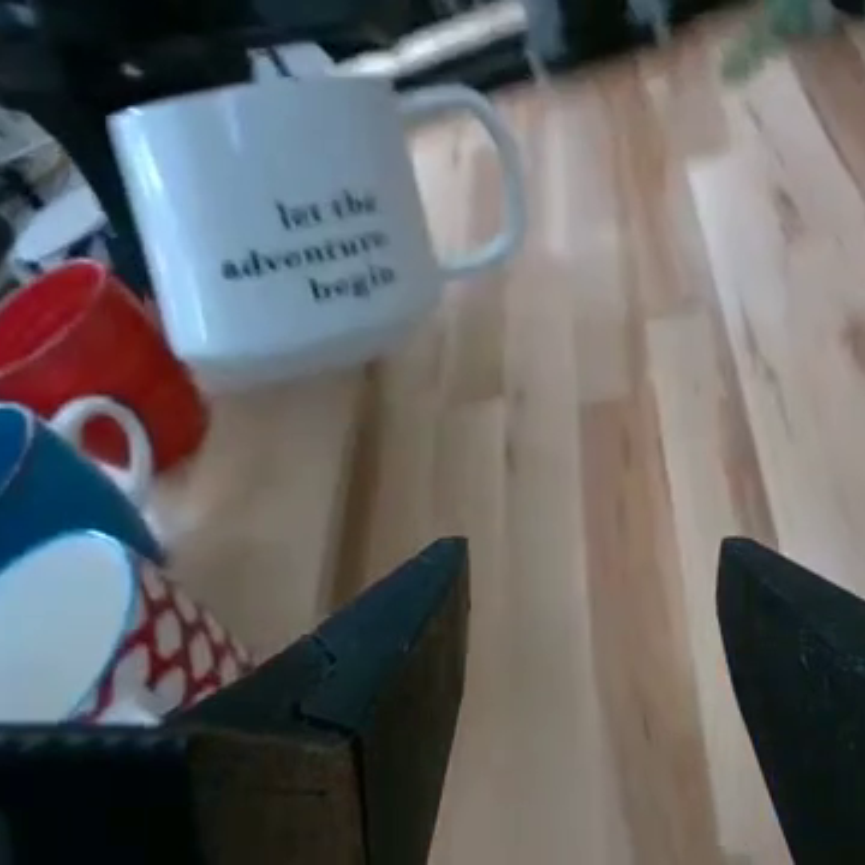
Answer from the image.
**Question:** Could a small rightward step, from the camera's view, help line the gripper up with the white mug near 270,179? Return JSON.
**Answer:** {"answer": "no"}

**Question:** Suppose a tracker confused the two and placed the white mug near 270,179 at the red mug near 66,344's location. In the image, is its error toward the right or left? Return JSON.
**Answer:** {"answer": "left"}

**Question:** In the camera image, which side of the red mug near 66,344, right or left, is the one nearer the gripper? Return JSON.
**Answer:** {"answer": "right"}

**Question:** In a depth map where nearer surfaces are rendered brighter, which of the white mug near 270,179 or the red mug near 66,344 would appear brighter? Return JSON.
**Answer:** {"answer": "the white mug"}

